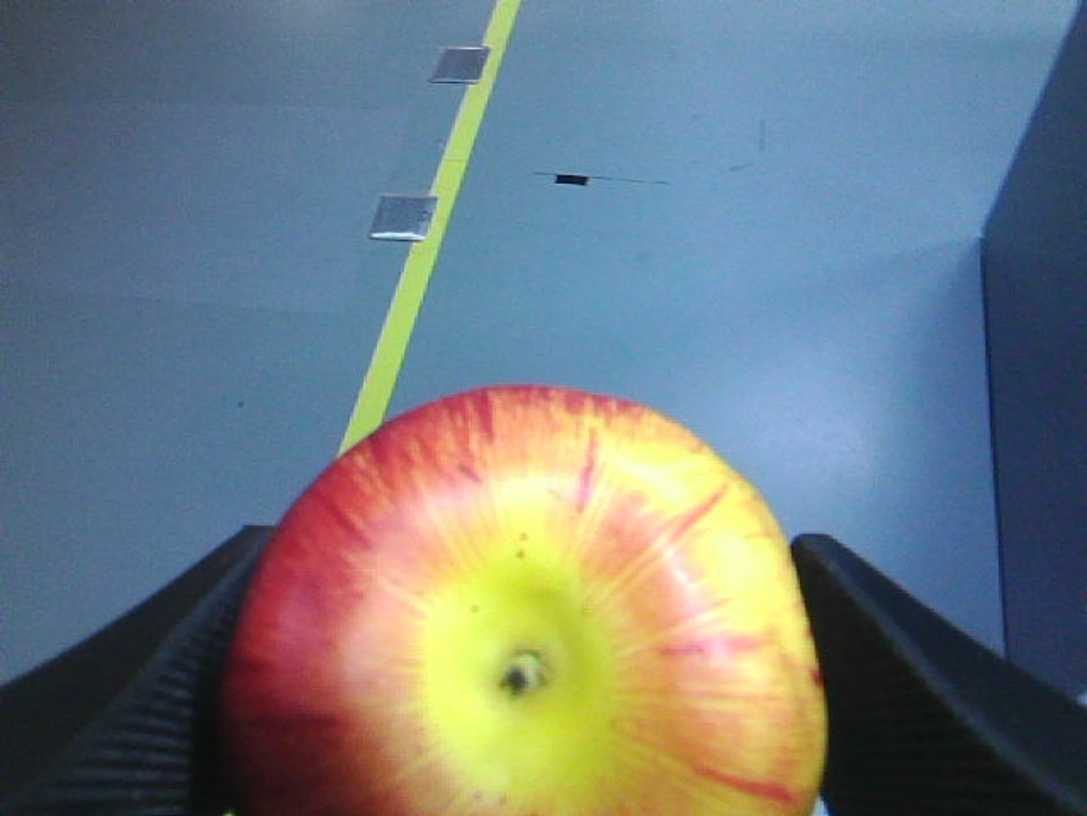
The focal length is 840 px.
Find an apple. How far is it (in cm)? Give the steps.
Location: (527, 607)
Edges: (245, 600), (800, 600)
Apparent span = 800 - 245 = 555 px
Actual span ~ 6.5 cm
Depth = focal length * actual span / apparent span = 840 * 6.5 / 555 = 9.8 cm
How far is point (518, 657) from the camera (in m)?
0.093
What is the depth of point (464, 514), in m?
0.097
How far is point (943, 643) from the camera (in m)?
0.090
